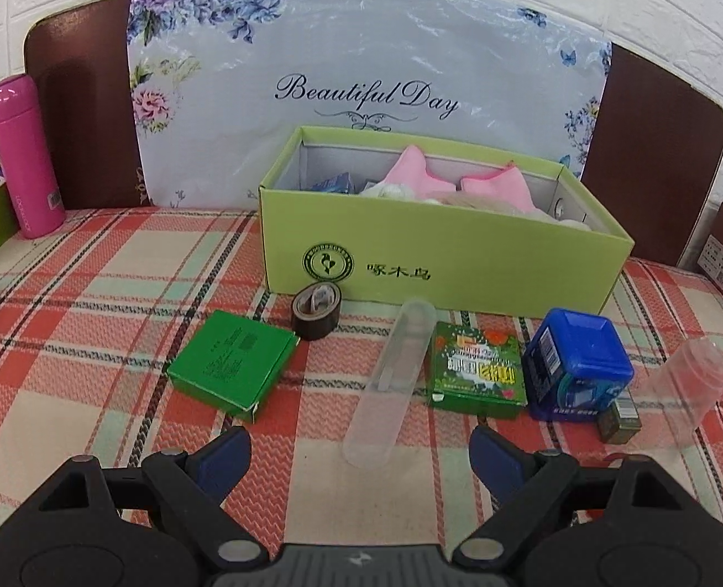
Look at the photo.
Input: Could you estimate how far the surface at x=205, y=14 is from the camera?
Output: 30.5 centimeters from the camera.
Input: Estimate depth: the blue-lidded tub at pixel x=575, y=366.
Output: Looks like 21.1 centimeters.
Input: Need depth of the surface at x=476, y=291 from the camera.
Output: I'd say 30.4 centimeters.
Input: How far into the scene is the floral board at pixel x=365, y=84, counting from the camera?
Output: 35.6 centimeters.
Input: How far does the camera sit from the surface at x=258, y=178?
Output: The surface at x=258, y=178 sits about 41.7 centimeters away.
Input: Which is closer to the camera if you compare the green flat box at pixel x=232, y=363 and the dark tape roll at pixel x=316, y=311?
Output: The closer one is the green flat box.
Input: What's the depth to the light green open box at pixel x=442, y=266?
Output: Close to 29.1 centimeters.
